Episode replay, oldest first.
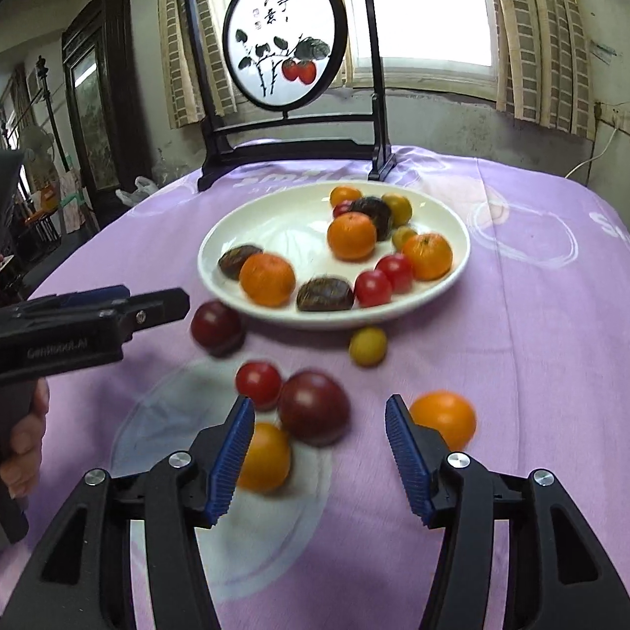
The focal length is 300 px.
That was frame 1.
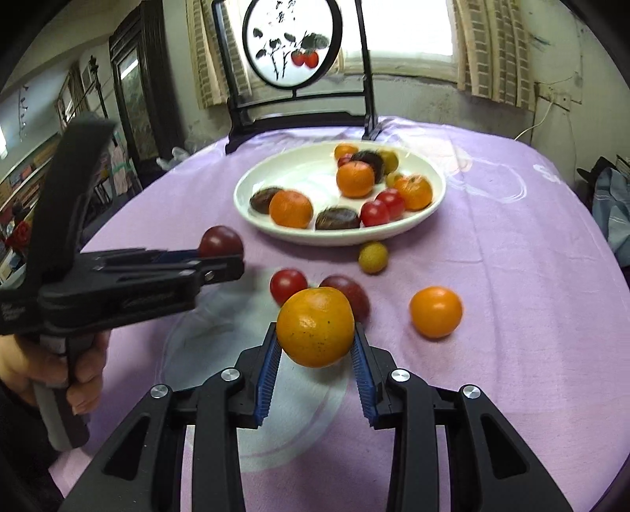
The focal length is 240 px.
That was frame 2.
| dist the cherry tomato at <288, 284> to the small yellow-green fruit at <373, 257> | 7.1 centimetres |
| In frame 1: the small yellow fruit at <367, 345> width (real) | 2.5 centimetres |
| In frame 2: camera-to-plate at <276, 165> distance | 34.2 centimetres |
